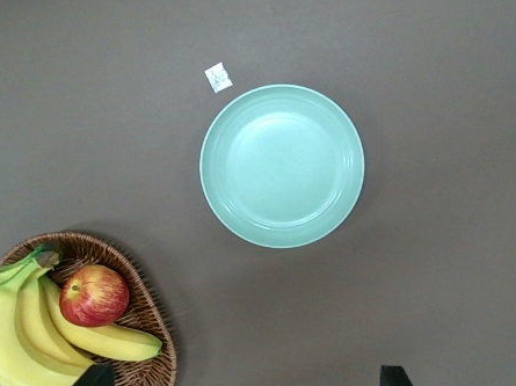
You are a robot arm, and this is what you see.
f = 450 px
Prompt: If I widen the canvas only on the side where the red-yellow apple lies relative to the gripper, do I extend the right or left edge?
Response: left

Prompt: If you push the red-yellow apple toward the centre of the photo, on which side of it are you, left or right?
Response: left

